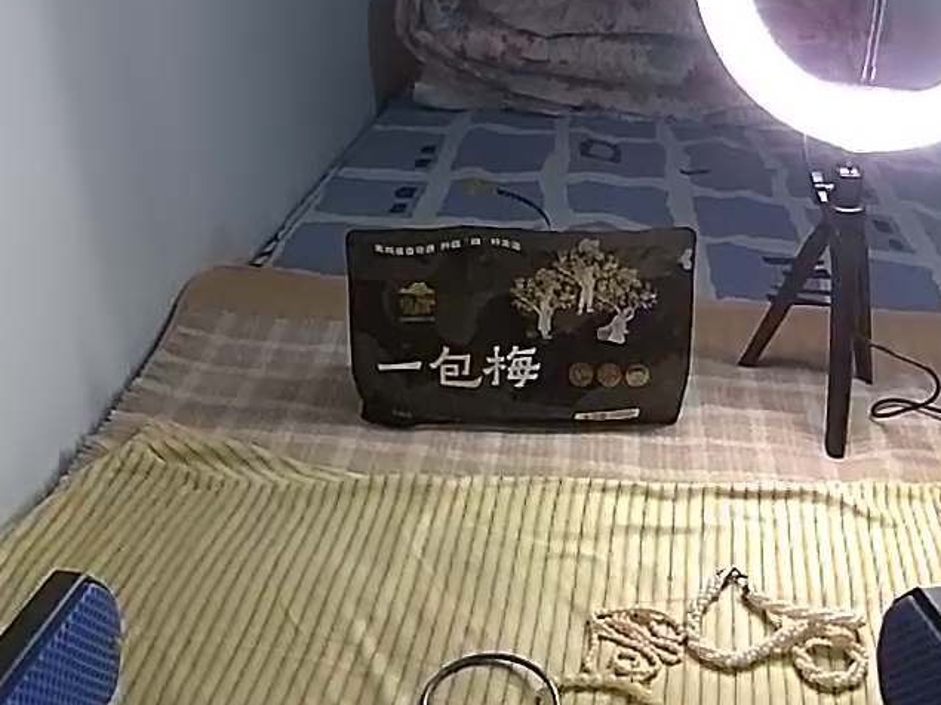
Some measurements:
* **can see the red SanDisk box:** No
